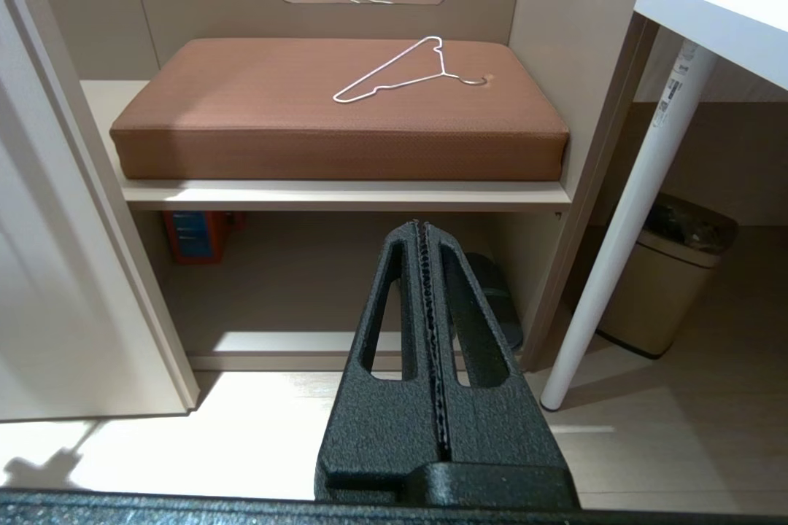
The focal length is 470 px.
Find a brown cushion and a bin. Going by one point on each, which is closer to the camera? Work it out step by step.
Brown cushion: at (233, 117), depth ≈ 68.8 cm
Bin: at (687, 234), depth ≈ 81.8 cm
Comparison: 68.8 < 81.8
Closer to the camera: brown cushion
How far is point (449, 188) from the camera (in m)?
0.718
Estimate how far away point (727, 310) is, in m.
1.074
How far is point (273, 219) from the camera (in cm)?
123.0
